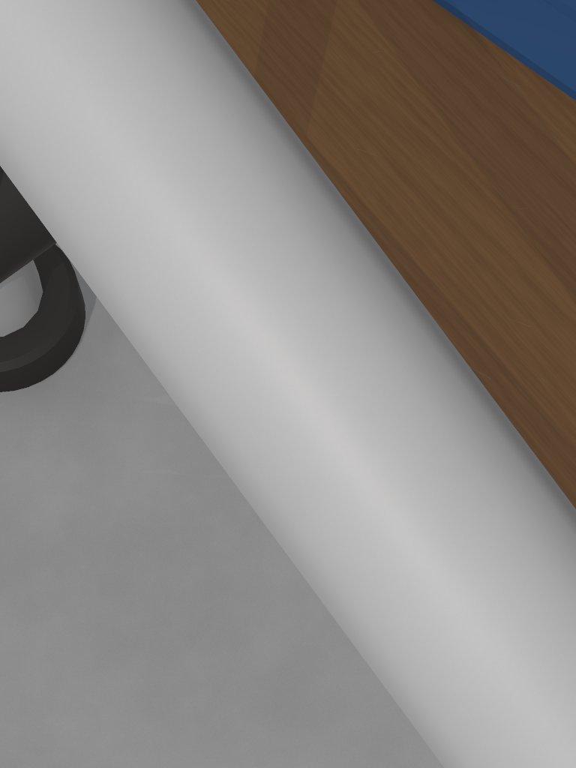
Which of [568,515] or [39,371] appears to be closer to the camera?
[568,515]

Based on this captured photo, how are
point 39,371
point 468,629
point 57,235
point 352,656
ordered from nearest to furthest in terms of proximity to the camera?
1. point 468,629
2. point 57,235
3. point 352,656
4. point 39,371

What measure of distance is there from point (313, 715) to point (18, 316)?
10.54 inches

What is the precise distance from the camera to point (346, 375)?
0.24 m

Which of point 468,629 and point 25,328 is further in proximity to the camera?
point 25,328

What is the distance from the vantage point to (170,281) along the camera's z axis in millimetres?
241

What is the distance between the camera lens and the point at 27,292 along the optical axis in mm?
674

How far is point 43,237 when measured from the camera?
624 millimetres

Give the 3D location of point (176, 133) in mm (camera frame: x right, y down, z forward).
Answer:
(-22, -49, 240)

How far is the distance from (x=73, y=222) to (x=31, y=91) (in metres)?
0.03

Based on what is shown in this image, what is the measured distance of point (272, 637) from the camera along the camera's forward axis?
25.86 inches

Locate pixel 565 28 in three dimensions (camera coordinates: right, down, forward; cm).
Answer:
(40.3, -51.6, 178.8)

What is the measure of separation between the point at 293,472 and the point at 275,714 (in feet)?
1.40

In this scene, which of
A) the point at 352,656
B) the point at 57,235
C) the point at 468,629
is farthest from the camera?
the point at 352,656

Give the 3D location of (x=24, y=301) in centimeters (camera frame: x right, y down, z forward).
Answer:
(-14.5, -4.5, 67.6)

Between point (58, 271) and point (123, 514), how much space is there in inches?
5.68

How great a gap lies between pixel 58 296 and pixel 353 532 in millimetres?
489

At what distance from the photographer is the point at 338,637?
25.85 inches

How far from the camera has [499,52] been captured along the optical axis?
179.1 centimetres

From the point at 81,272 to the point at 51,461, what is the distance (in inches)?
17.87

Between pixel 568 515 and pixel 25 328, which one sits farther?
pixel 25 328

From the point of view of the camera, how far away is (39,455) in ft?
2.29

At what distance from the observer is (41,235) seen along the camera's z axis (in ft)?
2.04
